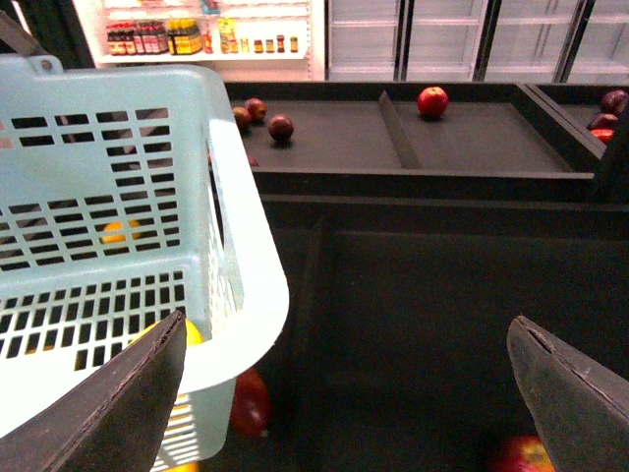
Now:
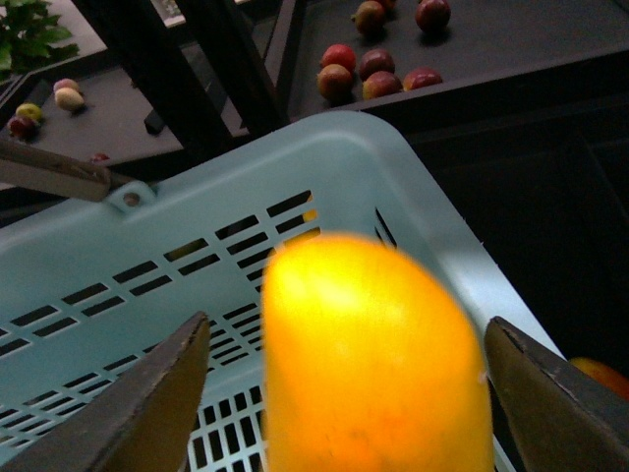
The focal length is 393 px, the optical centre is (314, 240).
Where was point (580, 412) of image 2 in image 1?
on the gripper
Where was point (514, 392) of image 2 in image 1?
on the gripper
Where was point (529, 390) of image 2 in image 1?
on the gripper
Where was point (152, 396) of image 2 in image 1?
on the gripper
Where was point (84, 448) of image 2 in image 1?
on the gripper
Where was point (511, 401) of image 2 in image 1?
on the gripper
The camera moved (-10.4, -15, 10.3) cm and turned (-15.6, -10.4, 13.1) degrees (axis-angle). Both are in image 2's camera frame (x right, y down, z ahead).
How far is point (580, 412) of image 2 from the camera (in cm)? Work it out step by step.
In image 1: it moves with the camera, so can't triangulate
Depth ~ 6.9 cm
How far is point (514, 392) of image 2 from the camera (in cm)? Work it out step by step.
In image 1: it moves with the camera, so can't triangulate
Depth ~ 8.7 cm
